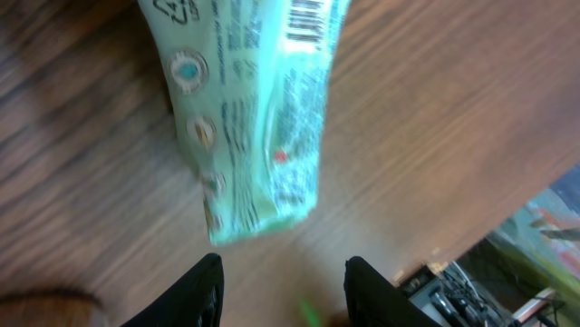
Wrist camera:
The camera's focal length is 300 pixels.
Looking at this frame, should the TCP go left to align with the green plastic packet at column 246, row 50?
yes

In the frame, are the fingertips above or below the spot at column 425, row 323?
above

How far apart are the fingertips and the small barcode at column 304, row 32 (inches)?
3.1 inches

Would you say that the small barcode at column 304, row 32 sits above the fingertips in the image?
yes

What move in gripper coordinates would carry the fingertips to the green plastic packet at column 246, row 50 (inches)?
0.5 inches left, 2.5 inches up, 1.0 inches forward

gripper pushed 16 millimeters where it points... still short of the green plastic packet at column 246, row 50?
yes

